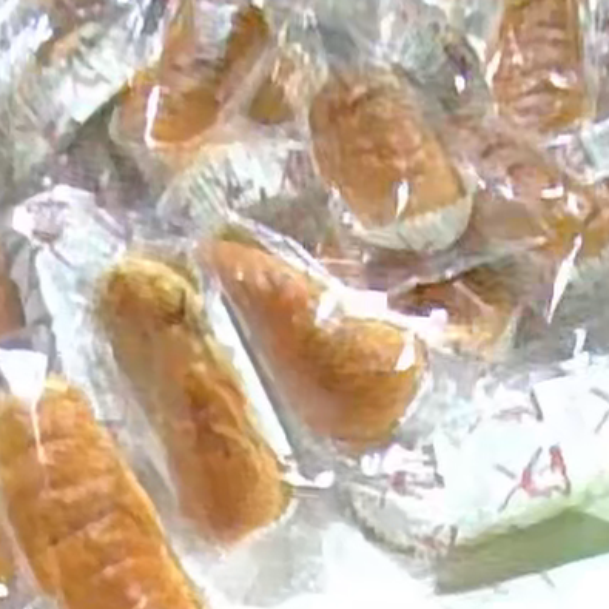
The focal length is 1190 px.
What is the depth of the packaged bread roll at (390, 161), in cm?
66.1
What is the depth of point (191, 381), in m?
0.54
